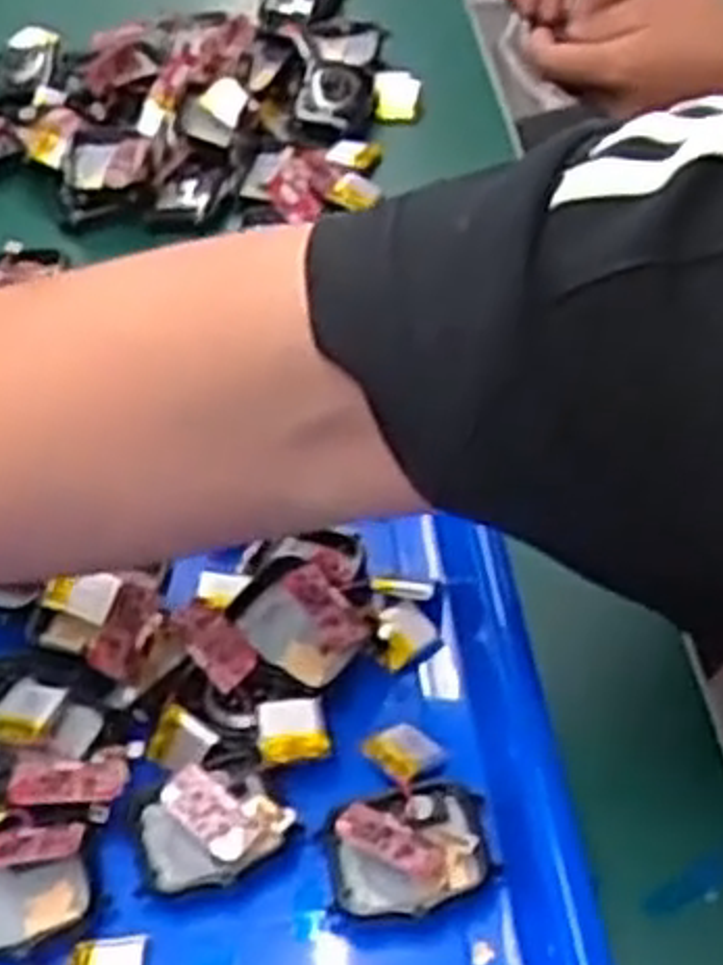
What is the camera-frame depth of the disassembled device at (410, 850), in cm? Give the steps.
Opposite edges: (328, 860), (494, 860)
Physical size across the line of sight ≈ 4.6 cm
Size in pixels = 494 − 328 = 166 px
Focal length ≈ 1370 px
Depth = focal length × physical size ÷ size in pixels = 1370 × 4.6 ÷ 166 = 38.0 cm
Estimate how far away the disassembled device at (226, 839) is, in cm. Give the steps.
Opposite edges: (136, 824), (296, 824)
Physical size across the line of sight ≈ 4.6 cm
Size in pixels = 296 − 136 = 160 px
Depth = focal length × physical size ÷ size in pixels = 1370 × 4.6 ÷ 160 = 39.4 cm
